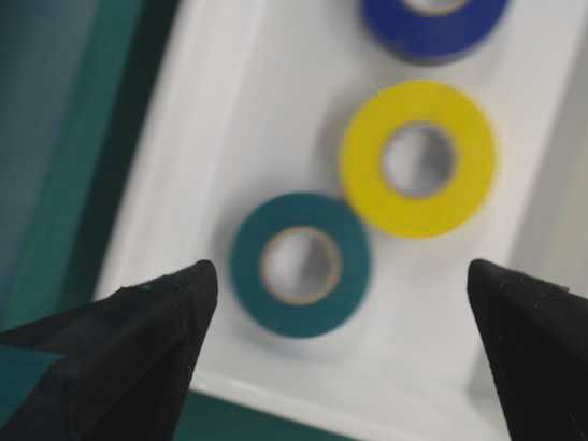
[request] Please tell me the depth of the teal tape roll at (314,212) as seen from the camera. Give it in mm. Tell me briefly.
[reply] About 332 mm.
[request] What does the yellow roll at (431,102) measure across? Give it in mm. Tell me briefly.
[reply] Probably around 73 mm.
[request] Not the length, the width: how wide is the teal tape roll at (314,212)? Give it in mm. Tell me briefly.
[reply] It's about 68 mm across.
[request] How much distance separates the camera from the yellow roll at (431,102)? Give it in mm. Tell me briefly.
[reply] Roughly 329 mm from the viewpoint.
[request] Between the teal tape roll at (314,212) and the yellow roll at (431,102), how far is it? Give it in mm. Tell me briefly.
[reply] Roughly 77 mm in a straight line.
